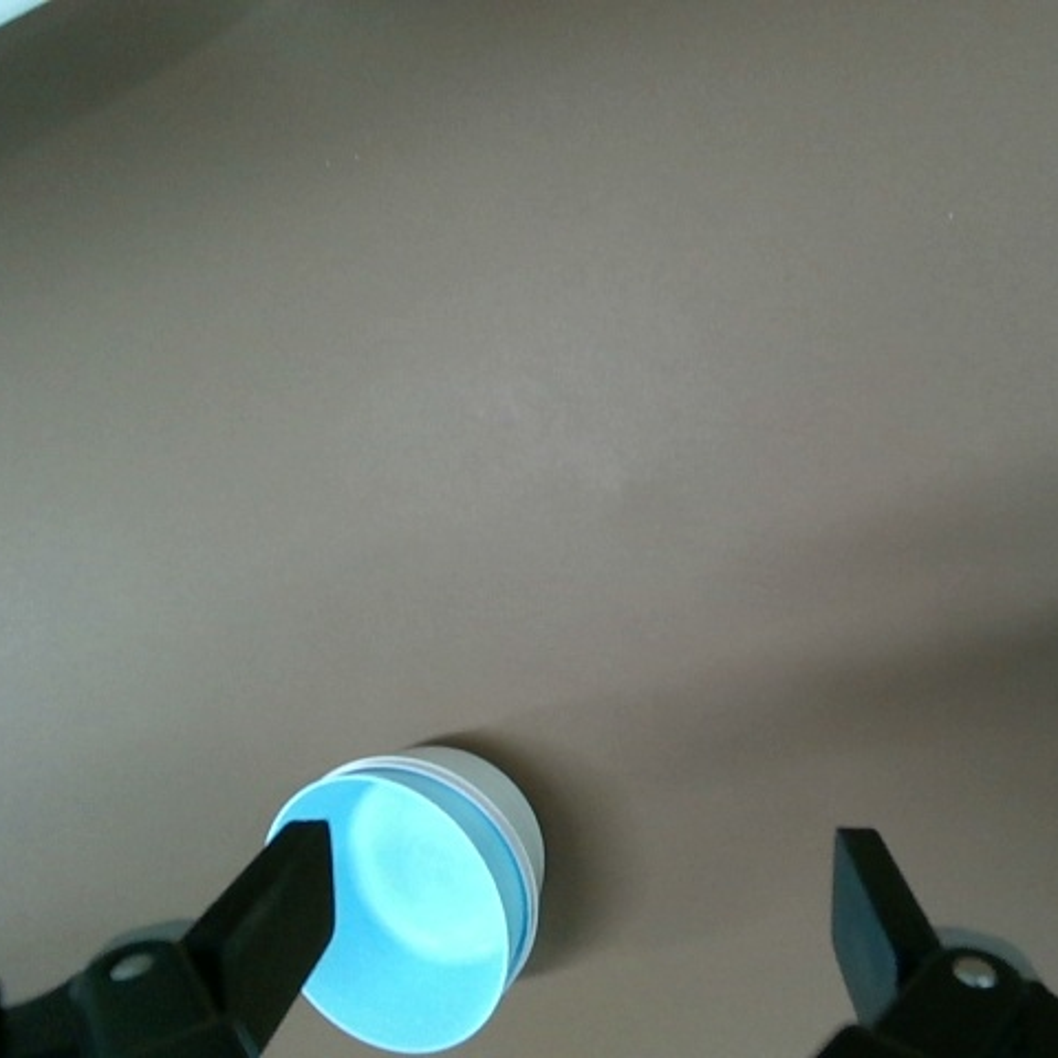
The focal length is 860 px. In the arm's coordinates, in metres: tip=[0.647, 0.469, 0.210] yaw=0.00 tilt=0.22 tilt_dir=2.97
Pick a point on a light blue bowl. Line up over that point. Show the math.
Light blue bowl: pixel (437, 860)
Where the gripper would land: (724, 632)
Gap right in the image ≈ -0.134 m
Gap up in the image ≈ -0.111 m
Image right, in the arm's axes = (cos(yaw), sin(yaw)) = (cos(0.00), sin(0.00)) = (1.000, 0.000)
Image up, in the arm's axes = (-sin(yaw), cos(yaw)) = (0.000, 1.000)
Move = gap right · image right + gap up · image up = -0.134 · (1.000, 0.000) + (-0.111) · (0.000, 1.000) = (-0.134, -0.111) m
Target = tip + move = (0.647, 0.469) + (-0.134, -0.111) = (0.513, 0.358) m
Length of the move = √((-0.134)² + (-0.111)²) = 0.174 m
Lined up already (within 0.02 m)? 0.174 ≥ 0.02, so no
